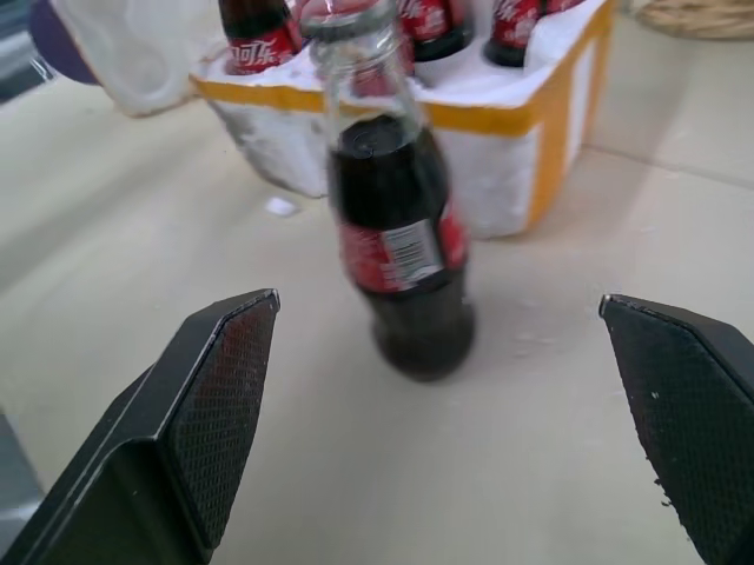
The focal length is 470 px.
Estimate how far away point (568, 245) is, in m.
0.275
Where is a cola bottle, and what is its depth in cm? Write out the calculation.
Pixel: (404, 250)
Endpoints: (329, 198), (447, 174)
Span in pixels = √((447 - 329)² + (198 - 174)²) = 120 px
Real span ≈ 4.5 cm
Distance = focal length · real span / span in pixels = 470 · 4.5 / 120 = 17.6 cm
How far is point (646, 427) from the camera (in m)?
0.084
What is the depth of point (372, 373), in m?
0.252
